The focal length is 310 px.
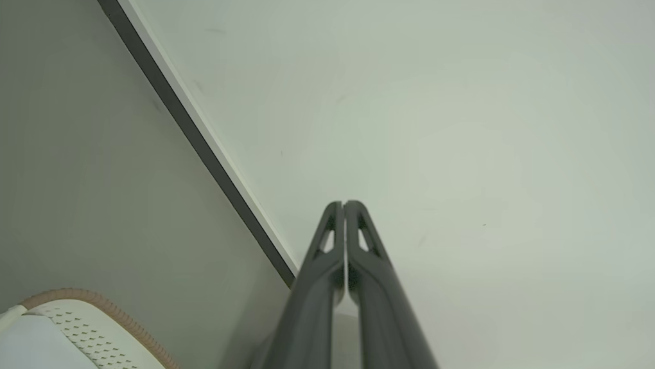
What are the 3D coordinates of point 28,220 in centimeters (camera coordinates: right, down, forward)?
(-40.0, 4.9, 41.6)

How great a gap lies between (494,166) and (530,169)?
77 mm

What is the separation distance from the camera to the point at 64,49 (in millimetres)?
519

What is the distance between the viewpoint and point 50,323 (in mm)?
348

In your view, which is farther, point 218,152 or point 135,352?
point 218,152

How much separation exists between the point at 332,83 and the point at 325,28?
0.10m

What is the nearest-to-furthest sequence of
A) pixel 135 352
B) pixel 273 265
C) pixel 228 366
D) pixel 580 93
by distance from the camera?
pixel 135 352 < pixel 580 93 < pixel 228 366 < pixel 273 265

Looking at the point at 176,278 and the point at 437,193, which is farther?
the point at 437,193

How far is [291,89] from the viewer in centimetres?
64.4

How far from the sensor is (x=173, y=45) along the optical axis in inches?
24.85

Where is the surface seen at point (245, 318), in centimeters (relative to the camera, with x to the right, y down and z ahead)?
(-19.8, 32.4, 76.2)

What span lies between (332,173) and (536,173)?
44.9 centimetres

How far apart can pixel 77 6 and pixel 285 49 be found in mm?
379

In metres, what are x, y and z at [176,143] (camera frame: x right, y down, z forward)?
(-0.336, -0.091, 0.706)

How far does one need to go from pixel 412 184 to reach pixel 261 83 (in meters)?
0.40

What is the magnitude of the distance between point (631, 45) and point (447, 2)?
337 millimetres

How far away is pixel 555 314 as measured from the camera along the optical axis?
2.856ft

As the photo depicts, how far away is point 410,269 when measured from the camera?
2.811 feet

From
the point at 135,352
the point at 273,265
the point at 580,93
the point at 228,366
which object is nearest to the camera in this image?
the point at 135,352

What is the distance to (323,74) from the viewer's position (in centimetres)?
61.9

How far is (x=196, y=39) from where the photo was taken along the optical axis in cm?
61.9

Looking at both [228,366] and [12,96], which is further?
[228,366]

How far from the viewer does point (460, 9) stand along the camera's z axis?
0.53m
